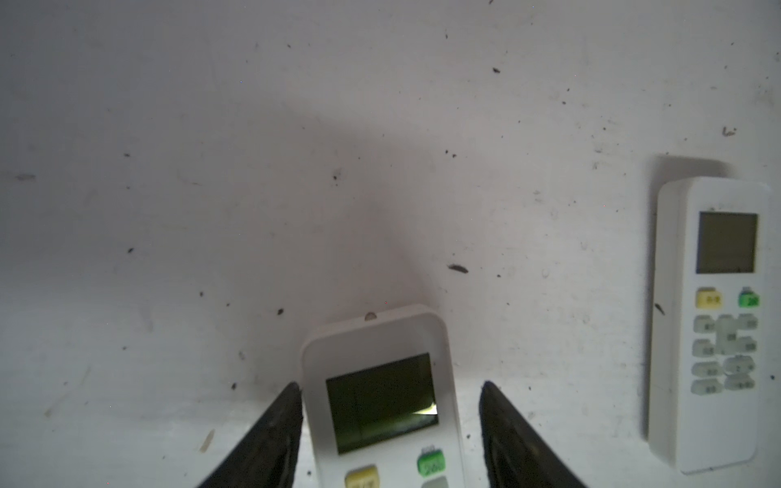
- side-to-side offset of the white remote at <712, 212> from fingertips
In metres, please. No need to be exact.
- Around 0.15 m right.
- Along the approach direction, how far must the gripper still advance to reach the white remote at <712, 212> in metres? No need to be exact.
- Something like 0.05 m.
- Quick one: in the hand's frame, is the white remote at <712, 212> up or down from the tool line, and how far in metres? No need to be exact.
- 0.04 m up in the tool frame.
